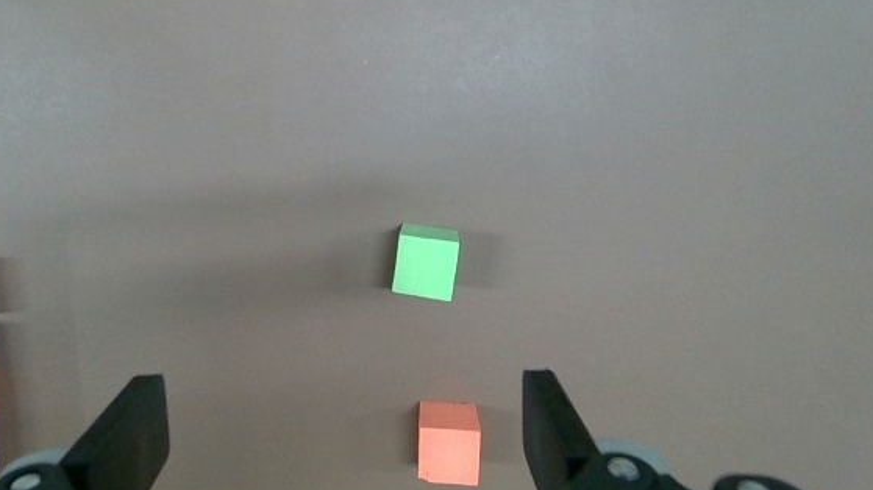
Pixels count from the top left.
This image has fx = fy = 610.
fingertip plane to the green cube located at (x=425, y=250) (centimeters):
42.6
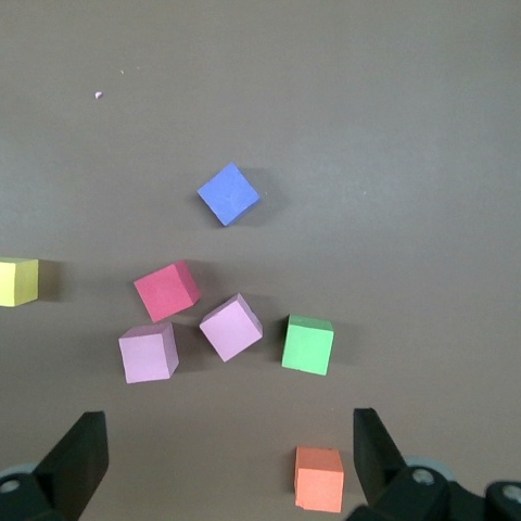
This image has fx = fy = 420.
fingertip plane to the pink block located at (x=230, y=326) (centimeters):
38.1
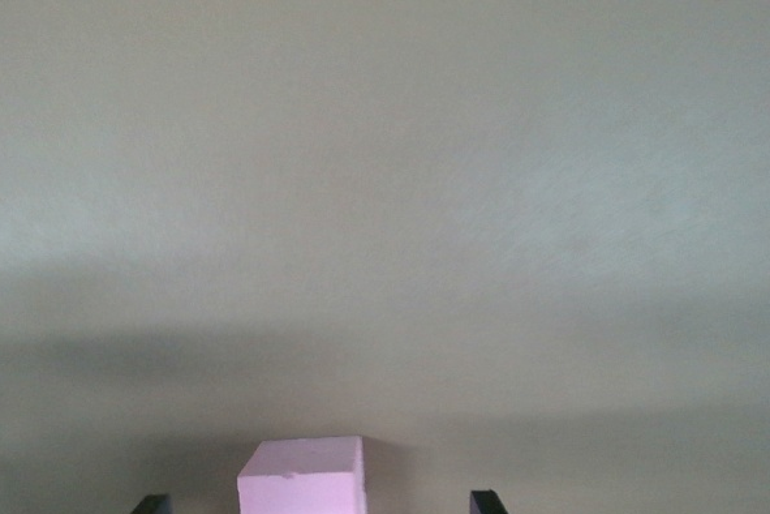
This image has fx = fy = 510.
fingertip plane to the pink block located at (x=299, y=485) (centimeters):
8.4
